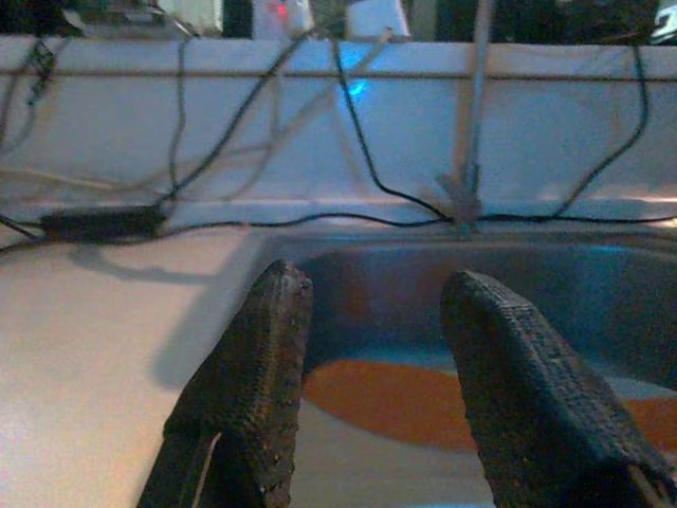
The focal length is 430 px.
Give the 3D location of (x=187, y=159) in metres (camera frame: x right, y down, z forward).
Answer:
(-0.201, -0.127, 0.556)

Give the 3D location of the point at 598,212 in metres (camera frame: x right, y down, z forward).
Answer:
(0.375, -0.065, 0.617)

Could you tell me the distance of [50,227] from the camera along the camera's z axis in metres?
0.518

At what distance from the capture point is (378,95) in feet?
1.758

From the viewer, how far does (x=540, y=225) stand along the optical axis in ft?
1.931

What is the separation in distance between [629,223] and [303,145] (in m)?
0.474

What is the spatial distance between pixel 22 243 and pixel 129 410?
372 mm

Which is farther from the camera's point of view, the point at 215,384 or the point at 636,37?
the point at 636,37

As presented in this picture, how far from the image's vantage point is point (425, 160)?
22.84 inches

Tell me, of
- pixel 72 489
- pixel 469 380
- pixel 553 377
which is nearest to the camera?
pixel 553 377

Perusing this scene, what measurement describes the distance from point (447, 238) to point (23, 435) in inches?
18.04

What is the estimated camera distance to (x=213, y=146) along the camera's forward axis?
55.2cm

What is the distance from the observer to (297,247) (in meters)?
0.518

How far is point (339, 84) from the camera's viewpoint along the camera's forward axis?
20.72 inches

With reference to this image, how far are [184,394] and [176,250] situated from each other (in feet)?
1.542

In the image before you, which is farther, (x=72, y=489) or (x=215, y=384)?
(x=72, y=489)

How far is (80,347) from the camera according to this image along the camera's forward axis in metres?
0.301

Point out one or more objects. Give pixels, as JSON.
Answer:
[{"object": "orange plate", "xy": [391, 397]}, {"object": "dark power brick", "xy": [101, 222]}]
